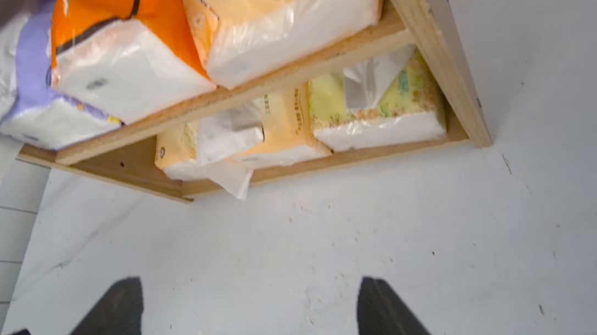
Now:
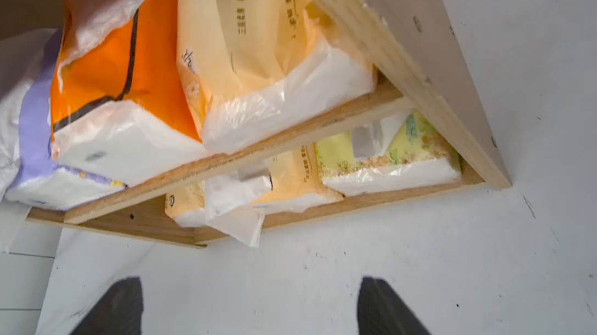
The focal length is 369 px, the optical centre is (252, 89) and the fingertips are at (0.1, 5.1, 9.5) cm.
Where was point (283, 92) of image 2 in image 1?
[292, 14]
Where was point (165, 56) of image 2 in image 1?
out of view
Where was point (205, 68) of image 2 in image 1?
out of view
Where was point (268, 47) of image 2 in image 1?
out of view
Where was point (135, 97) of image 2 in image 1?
[143, 19]
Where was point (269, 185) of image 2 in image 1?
[261, 136]
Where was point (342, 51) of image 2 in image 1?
out of view
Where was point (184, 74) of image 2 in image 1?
[190, 5]
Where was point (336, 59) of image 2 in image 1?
out of view
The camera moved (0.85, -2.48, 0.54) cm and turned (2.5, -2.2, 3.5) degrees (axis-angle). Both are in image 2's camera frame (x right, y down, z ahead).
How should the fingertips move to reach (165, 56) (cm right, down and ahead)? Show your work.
Match in image 1: out of view, so can't triangulate
Estimated depth ≈ 20.2 cm
Right of the camera = (x - centre x) × depth / focal length = (165 - 252) × 20.2 / 369 = -4.8 cm
Down from the camera = (y - centre y) × depth / focal length = (56 - 89) × 20.2 / 369 = -1.8 cm
From the fingertips = (right, down, depth) - fingertips = (-4.8, -1.8, 20.2) - (0.1, 5.1, 9.5) = (-4.9, -6.9, 10.7) cm
Between the fingers? no
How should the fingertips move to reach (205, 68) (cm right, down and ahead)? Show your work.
Match in image 1: out of view, so can't triangulate
Estimated depth ≈ 17.8 cm
Right of the camera = (x - centre x) × depth / focal length = (205 - 252) × 17.8 / 369 = -2.3 cm
Down from the camera = (y - centre y) × depth / focal length = (68 - 89) × 17.8 / 369 = -1.0 cm
From the fingertips = (right, down, depth) - fingertips = (-2.3, -1.0, 17.8) - (0.1, 5.1, 9.5) = (-2.4, -6.1, 8.3) cm
Between the fingers? no
